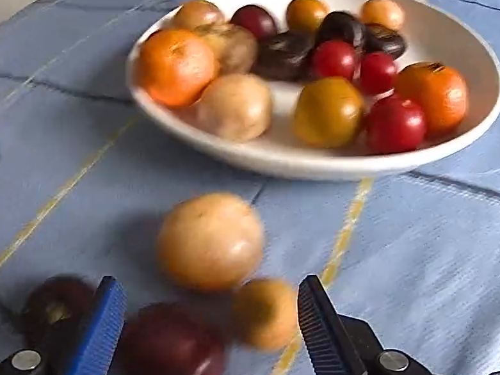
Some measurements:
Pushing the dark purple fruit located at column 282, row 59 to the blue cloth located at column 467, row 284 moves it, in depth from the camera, closer
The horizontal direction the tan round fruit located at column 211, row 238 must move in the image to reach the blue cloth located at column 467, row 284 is right.
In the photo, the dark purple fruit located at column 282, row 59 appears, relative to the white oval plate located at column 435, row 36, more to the left.
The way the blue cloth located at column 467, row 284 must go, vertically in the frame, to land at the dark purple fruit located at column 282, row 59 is up.
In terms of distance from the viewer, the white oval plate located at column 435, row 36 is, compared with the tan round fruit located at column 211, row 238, farther.
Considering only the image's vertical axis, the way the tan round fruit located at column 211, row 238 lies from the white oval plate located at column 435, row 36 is down.
